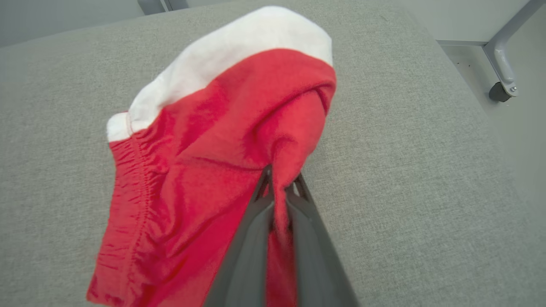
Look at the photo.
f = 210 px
how far apart the caster leg seen at 499,90 and the surface at 60,24
About 48.7 inches.
Can you tell if the caster leg seen at 499,90 is closer to the camera than the surface at 352,73?
no
Please report the distance between the lens and the surface at 386,150.
I'd estimate 7.7 inches.
How far off is the surface at 59,24 from whoever took this picture?
The surface at 59,24 sits about 19.1 inches away.
Using depth, how far is the surface at 450,164 from the surface at 72,147?
Roughly 13.6 inches.
How far off is the surface at 59,24 from the surface at 352,73?
Around 27.6 inches, point to point.
Compute the depth of the surface at 60,24 in camera coordinates.
Its depth is about 19.1 inches.
Distance of the surface at 72,147 from the lens?
Approximately 7.0 inches.
